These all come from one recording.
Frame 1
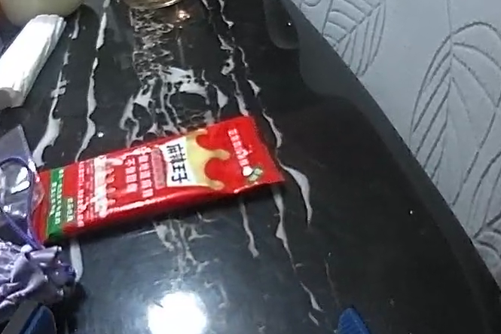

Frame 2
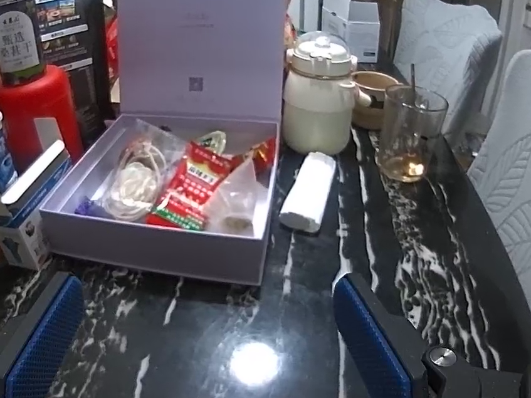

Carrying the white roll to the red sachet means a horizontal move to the left in the frame.
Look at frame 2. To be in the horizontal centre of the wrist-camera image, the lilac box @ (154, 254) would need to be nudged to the right.
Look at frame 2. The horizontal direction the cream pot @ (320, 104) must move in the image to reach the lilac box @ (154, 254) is left.
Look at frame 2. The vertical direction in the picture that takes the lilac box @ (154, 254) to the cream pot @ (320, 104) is up.
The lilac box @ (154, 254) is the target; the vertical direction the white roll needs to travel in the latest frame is down.
